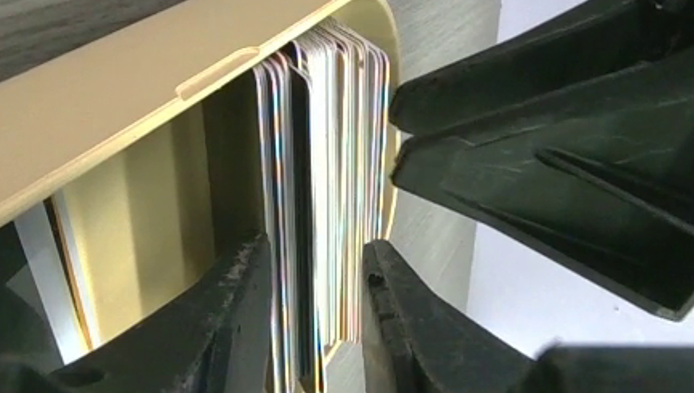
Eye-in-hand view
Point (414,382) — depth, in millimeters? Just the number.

72

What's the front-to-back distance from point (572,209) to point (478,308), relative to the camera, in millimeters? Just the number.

530

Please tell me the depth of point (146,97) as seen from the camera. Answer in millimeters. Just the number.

109

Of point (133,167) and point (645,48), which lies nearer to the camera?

point (133,167)

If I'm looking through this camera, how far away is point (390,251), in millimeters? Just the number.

130

